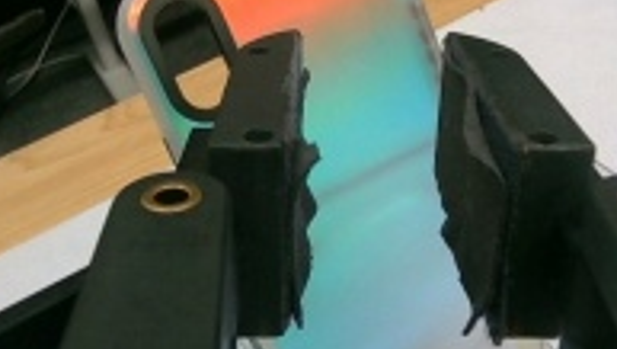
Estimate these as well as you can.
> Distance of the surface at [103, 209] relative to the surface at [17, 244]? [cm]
Around 5 centimeters.
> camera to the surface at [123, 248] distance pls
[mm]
Around 70 millimeters.
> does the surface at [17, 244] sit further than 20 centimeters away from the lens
Yes.
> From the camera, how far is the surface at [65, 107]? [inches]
Around 65 inches.
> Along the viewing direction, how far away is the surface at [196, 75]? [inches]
Around 16 inches.
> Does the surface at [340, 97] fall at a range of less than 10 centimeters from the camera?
No.
